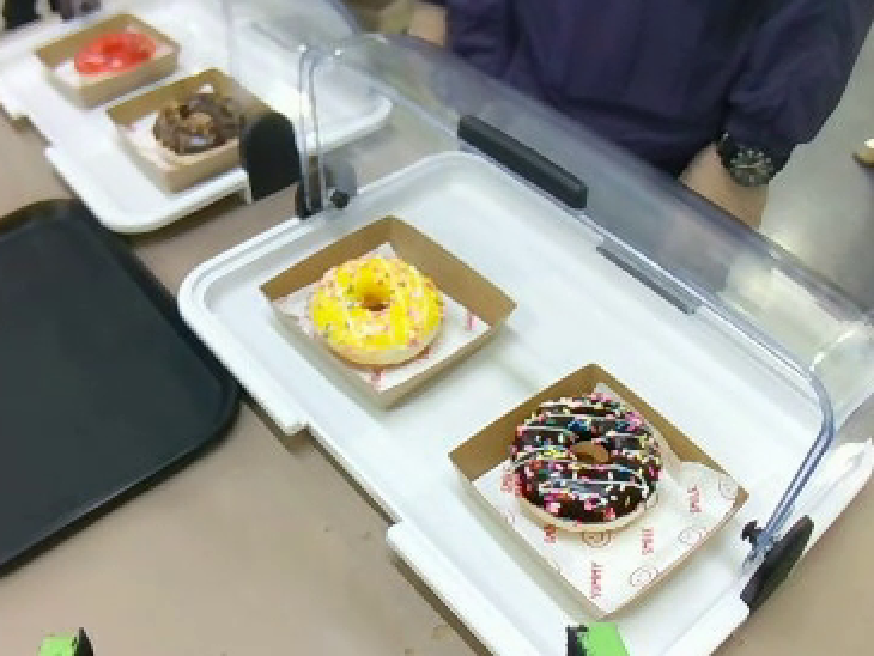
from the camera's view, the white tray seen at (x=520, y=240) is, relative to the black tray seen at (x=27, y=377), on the right.
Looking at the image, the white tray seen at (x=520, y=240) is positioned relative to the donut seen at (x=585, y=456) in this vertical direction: up.
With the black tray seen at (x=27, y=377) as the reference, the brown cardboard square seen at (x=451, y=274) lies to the right in the picture.
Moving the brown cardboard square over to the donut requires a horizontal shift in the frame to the right.
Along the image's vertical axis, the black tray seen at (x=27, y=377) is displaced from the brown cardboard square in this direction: down.
